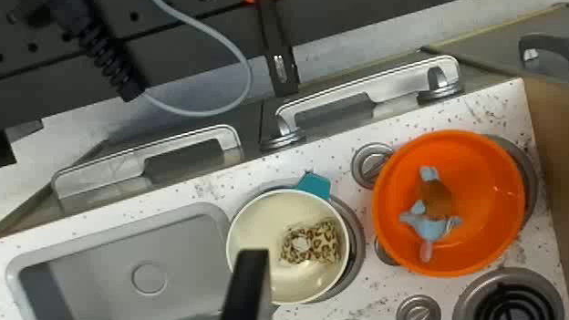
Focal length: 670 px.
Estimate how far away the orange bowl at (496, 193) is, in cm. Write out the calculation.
Real size ≈ 15.9 cm
Opposite edges: (371, 203), (530, 203)
Apparent size = 530 − 371 = 159 px
Distance = focal length × real size ÷ apparent size = 670 × 15.9 ÷ 159 = 67.0 cm
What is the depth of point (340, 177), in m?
0.743
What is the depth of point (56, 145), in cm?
127.8
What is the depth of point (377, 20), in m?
0.584
